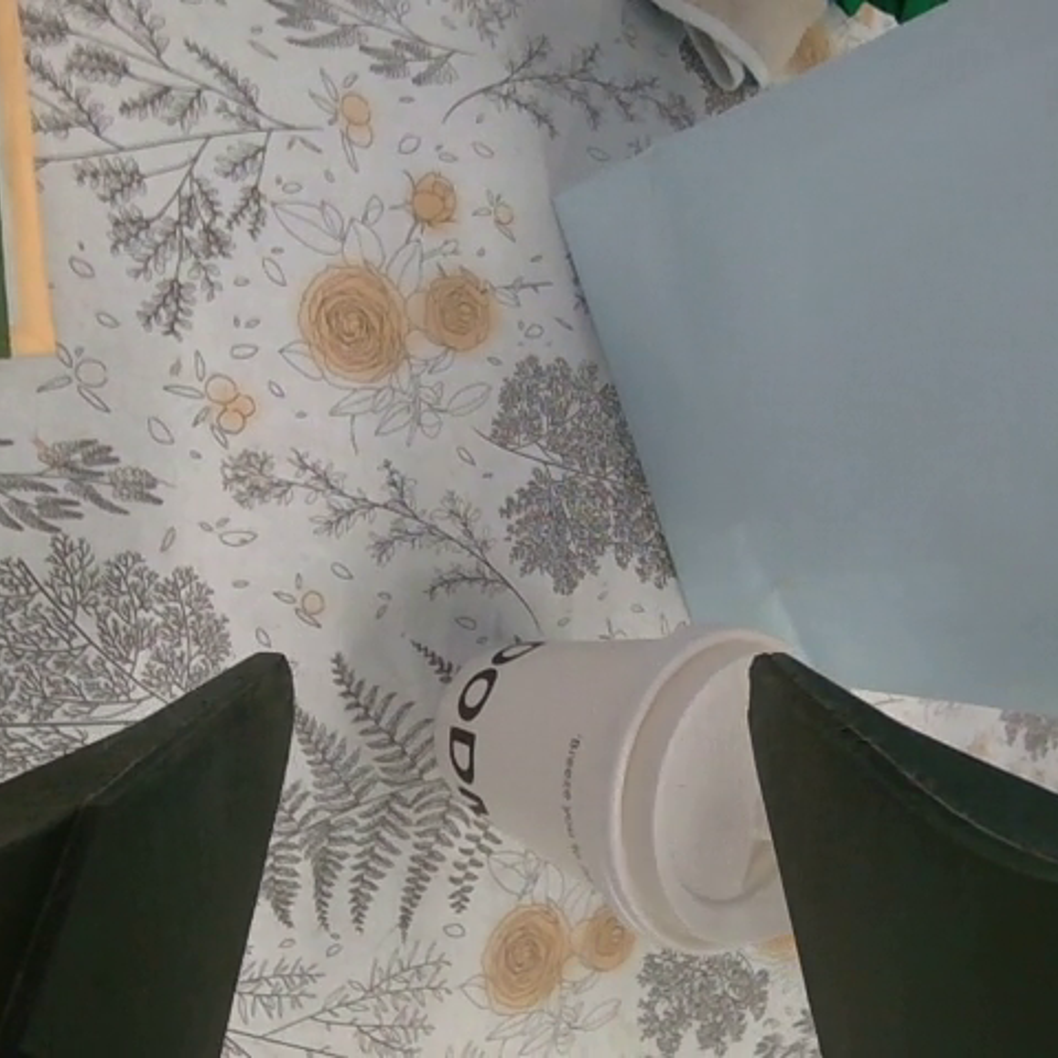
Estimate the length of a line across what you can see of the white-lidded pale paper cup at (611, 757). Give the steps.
Real span ≈ 7.4 cm
Opposite edges: (609, 642), (615, 911)
Span in pixels = √((615 - 609)² + (911 - 642)²) = 269 px
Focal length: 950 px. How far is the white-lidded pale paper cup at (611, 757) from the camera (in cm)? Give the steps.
Depth = focal length · real span / span in pixels = 950 · 7.4 / 269 = 26.1 cm
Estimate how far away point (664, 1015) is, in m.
0.396
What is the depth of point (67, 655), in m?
0.262
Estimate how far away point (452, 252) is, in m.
0.337
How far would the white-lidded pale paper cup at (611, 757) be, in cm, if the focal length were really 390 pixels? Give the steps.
Depth = focal length · real span / span in pixels = 390 · 7.4 / 269 = 10.7 cm
